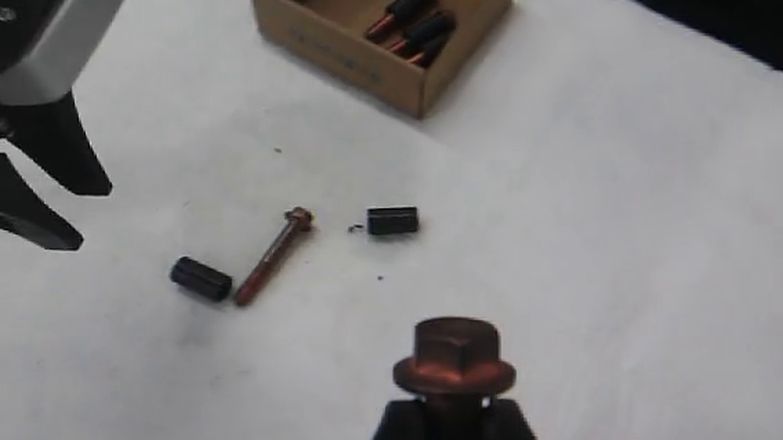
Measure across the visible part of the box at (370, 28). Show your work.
True size ≈ 19.0 cm
Opposite edges: (258, 28), (493, 28)
Apparent size = 493 - 258 = 235 px
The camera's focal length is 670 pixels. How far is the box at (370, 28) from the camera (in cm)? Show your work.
Distance from the camera = focal length · true size / apparent size = 670 · 19.0 / 235 = 54.2 cm
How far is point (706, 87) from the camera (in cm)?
56.8
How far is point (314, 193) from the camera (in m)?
0.49
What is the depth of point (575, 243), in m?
0.49
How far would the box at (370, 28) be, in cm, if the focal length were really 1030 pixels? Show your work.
Distance from the camera = focal length · true size / apparent size = 1030 · 19.0 / 235 = 83.3 cm
